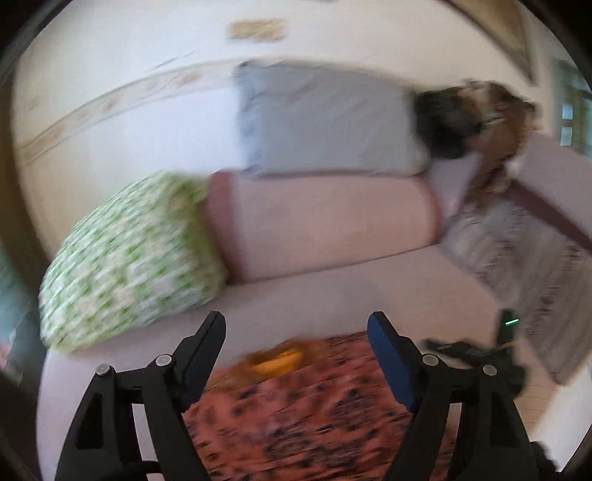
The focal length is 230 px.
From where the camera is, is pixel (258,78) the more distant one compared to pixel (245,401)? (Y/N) Y
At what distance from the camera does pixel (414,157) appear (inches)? 29.2 inches
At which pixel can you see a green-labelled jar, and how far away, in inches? This photo doesn't show any green-labelled jar.
